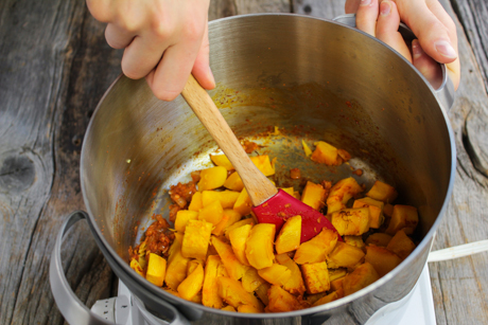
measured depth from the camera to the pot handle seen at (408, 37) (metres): 0.47
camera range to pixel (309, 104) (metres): 0.54
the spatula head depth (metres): 0.46
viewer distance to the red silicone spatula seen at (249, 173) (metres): 0.46
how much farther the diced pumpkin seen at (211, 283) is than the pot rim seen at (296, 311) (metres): 0.12
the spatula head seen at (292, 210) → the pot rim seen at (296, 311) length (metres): 0.15
